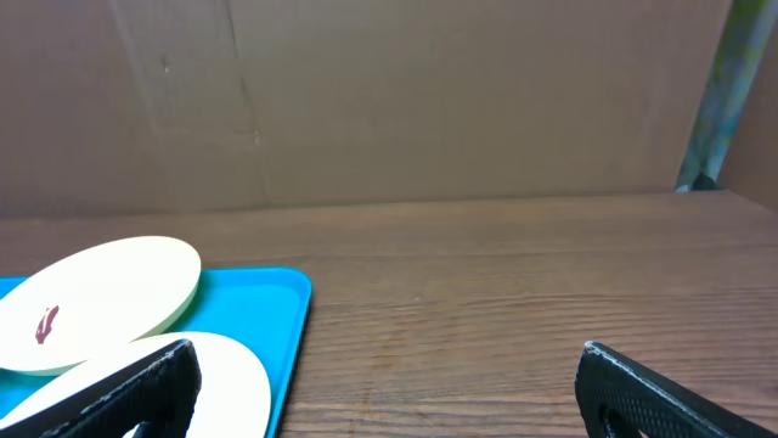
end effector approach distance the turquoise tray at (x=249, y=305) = 0.257 meters
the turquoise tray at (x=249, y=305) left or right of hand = Left
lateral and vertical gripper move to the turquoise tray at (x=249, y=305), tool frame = Left by 0.141 meters and down by 0.179 meters
